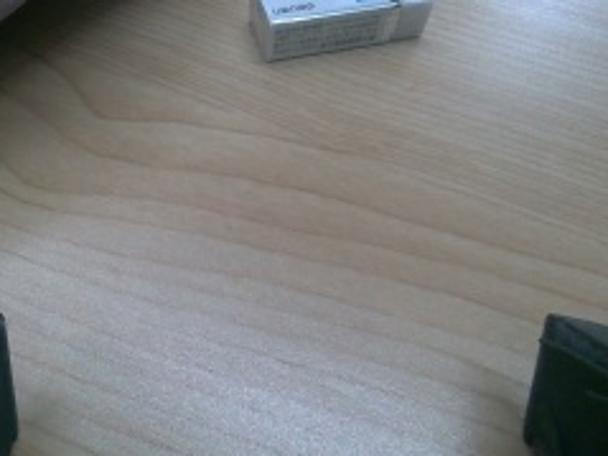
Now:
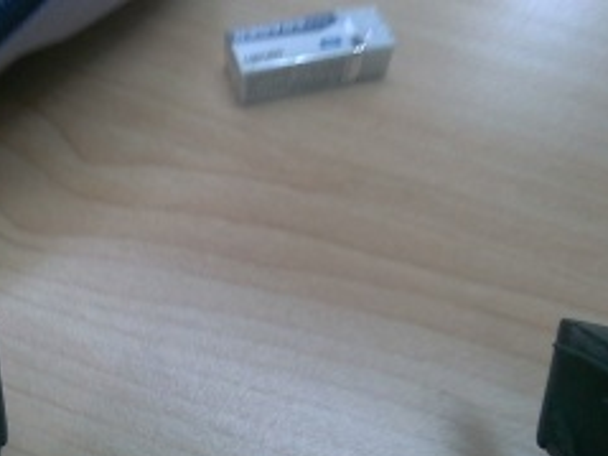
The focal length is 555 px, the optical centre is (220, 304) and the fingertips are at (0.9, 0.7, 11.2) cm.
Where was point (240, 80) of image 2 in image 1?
[267, 33]
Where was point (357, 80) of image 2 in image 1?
[392, 39]
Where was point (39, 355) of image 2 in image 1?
[48, 321]
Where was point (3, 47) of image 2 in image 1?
out of view
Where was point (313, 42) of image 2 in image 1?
out of view
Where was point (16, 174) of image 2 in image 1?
[23, 128]
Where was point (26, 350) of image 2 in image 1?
[34, 315]
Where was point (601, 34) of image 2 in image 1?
out of view
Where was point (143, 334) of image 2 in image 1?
[162, 301]
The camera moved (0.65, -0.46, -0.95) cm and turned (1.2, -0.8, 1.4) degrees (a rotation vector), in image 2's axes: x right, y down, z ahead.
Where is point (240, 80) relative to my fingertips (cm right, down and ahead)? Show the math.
Match in image 1: (267, 33)
Lens distortion: small
Without the rotation = (267, 33) rotated by (-1.2, 0.8, -1.4) degrees = (268, 46)
Parallax in y = 46 - 80 = -34 px
Pixels from centre = 46 - 304 = -258 px
Depth = (focal length * move down - pixels from centre * move ahead) / parallax = (555 * (-0.46) - (-258) * (-0.95)) / (-34) = (-255.3 - 245.1) / (-34) = -500.4 / (-34) = 14.7 cm
Right of the camera = (x - centre x) * depth / focal length = (240 - 220) * 14.7 / 555 = 0.5 cm
Down from the camera = (y - centre y) * depth / focal length = (80 - 304) * 14.7 / 555 = -5.9 cm
From the fingertips = (right, down, depth) - fingertips = (0.5, -5.9, 14.7) - (0.9, 0.7, 11.2) = (-0.4, -6.6, 3.5) cm
Between the fingers? no
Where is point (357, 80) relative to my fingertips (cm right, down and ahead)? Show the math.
Match in image 1: (392, 39)
Lens distortion: small
Without the rotation = (392, 39) rotated by (-1.2, 0.8, -1.4) degrees = (392, 48)
Parallax in x = 392 - 357 = 35 px
Pixels from centre = 392 - 220 = 172 px
Depth = (focal length * move right - pixels from centre * move ahead) / parallax = (555 * 0.65 - 172 * (-0.95)) / 35 = (360.75 - (-163.4)) / 35 = 524.15 / 35 = 15.0 cm
Right of the camera = (x - centre x) * depth / focal length = (357 - 220) * 15.0 / 555 = 3.7 cm
Down from the camera = (y - centre y) * depth / focal length = (80 - 304) * 15.0 / 555 = -6.1 cm
From the fingertips = (right, down, depth) - fingertips = (3.7, -6.1, 15.0) - (0.9, 0.7, 11.2) = (2.8, -6.8, 3.8) cm
Between the fingers? no
